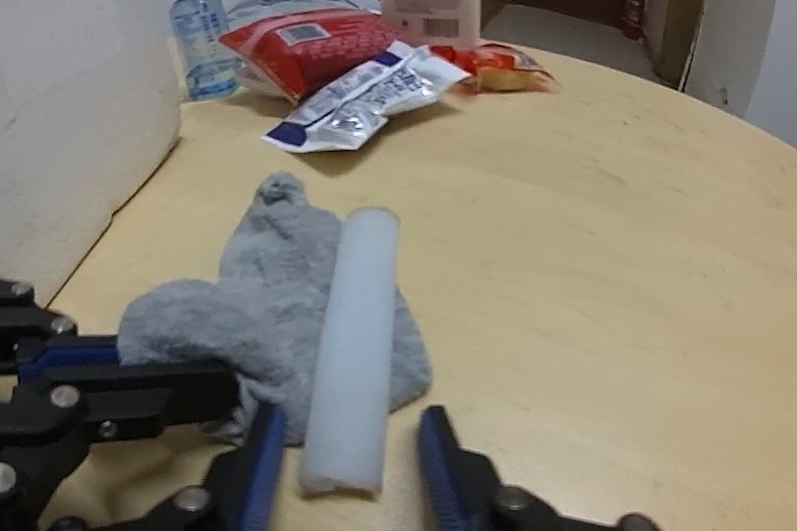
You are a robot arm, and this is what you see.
How much is the width of the white foam roll located at column 342, row 454, in metres? Answer: 0.022 m
Can you tell me which is farther away, the white foam roll located at column 342, row 454 or the white foam box located at column 39, row 101? Answer: the white foam box
